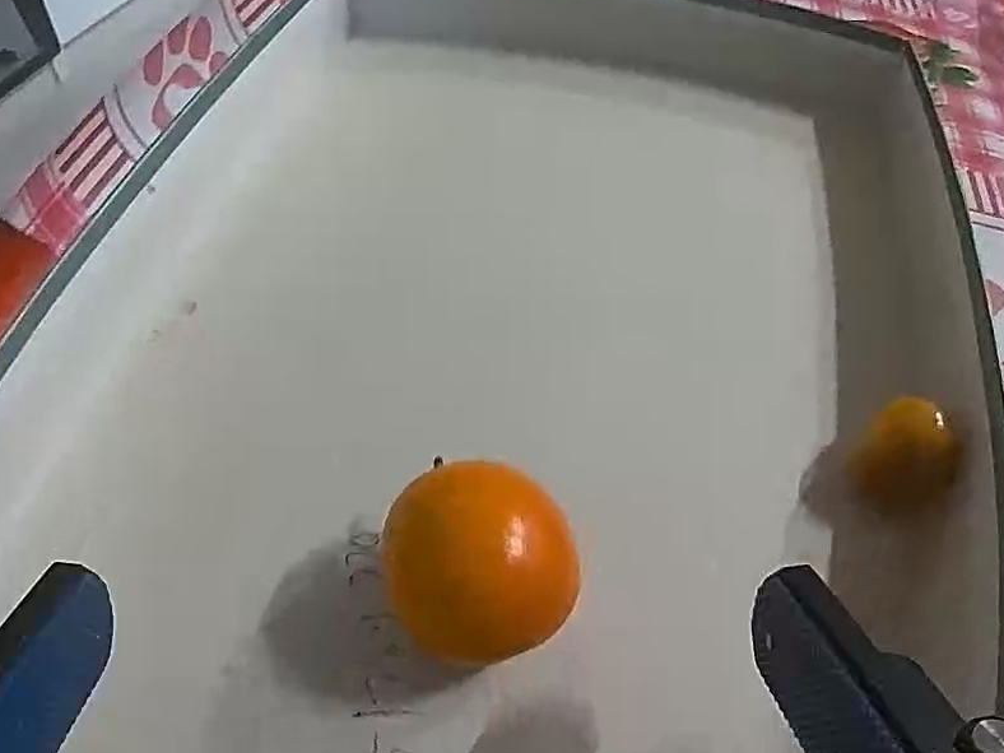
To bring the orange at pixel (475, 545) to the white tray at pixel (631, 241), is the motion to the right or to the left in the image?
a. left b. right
b
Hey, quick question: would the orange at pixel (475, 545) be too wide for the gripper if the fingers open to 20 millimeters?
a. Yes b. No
a
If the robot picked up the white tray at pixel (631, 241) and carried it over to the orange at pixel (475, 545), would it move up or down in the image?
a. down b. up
a
